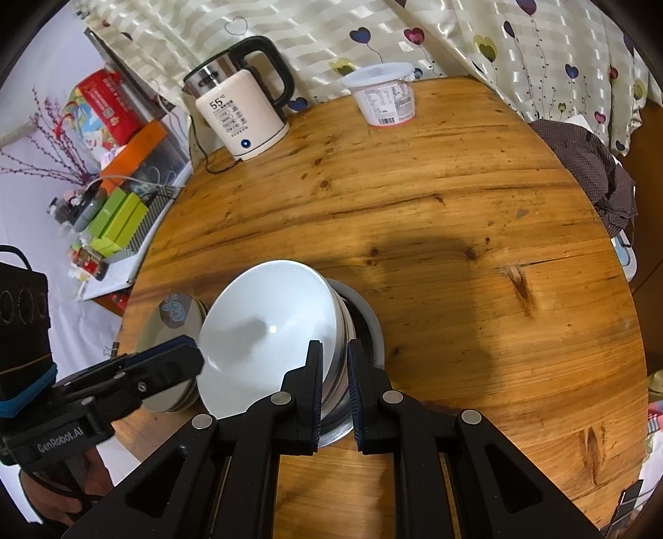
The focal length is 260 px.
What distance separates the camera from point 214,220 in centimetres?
39.6

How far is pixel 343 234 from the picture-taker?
0.265 m

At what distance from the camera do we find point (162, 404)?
197mm

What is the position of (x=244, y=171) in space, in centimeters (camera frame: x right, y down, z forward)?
(-17.0, -19.6, 45.8)

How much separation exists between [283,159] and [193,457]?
1.452 ft

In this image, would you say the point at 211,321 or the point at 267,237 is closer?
the point at 211,321

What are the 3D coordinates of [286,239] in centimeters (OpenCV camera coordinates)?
(-5.3, -3.5, 29.5)

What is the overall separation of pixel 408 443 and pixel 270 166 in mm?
449

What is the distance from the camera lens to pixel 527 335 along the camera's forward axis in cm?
14.5

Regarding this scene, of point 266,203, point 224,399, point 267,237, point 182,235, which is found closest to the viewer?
point 224,399

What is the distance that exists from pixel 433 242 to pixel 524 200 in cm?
11.7

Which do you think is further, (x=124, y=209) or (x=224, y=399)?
(x=124, y=209)

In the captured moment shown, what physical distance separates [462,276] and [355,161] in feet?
0.726

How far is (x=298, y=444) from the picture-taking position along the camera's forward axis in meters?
0.063

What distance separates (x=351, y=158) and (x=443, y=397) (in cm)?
31.3

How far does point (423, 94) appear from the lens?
391 mm

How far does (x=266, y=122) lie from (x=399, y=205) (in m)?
0.355

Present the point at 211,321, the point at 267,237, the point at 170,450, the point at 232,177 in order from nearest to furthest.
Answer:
the point at 170,450
the point at 211,321
the point at 267,237
the point at 232,177

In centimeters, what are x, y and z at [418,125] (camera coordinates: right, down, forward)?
(13.2, -22.2, 33.1)

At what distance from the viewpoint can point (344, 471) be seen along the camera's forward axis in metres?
0.144

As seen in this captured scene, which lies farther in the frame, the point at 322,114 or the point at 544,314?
the point at 322,114

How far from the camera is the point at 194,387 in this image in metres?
0.206

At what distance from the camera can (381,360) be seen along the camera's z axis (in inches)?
5.73
